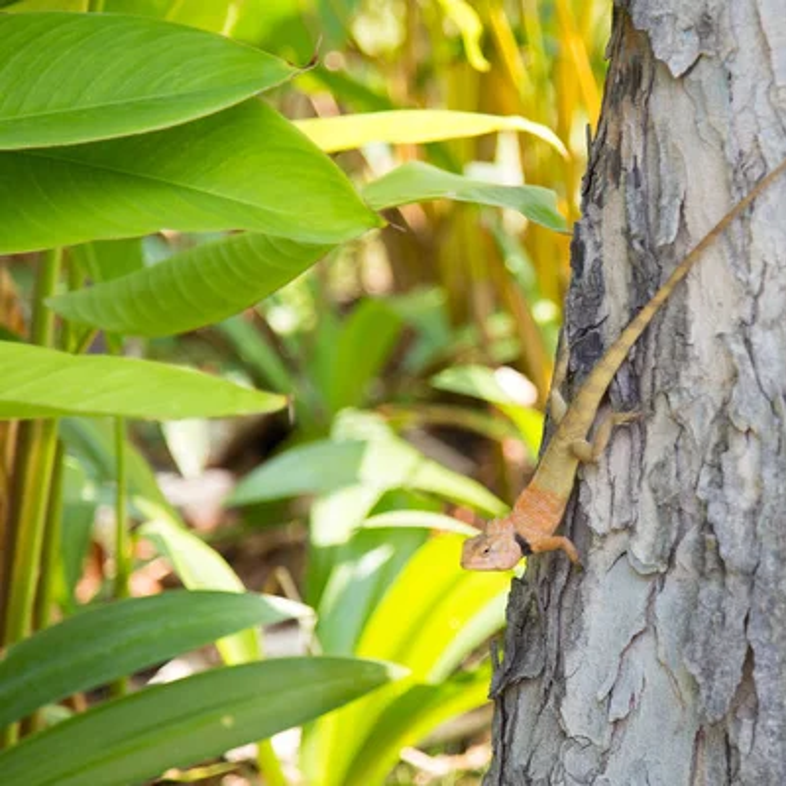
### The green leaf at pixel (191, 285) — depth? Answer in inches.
approx. 41.2 inches

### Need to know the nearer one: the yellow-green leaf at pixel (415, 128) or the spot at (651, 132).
the spot at (651, 132)

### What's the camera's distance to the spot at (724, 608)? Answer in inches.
approx. 36.4 inches

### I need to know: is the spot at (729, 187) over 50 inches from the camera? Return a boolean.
false

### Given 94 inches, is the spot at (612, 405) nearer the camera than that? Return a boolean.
true

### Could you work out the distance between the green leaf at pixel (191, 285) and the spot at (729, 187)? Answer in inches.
approx. 12.9 inches

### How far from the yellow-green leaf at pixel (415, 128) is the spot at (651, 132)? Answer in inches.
approx. 9.3 inches

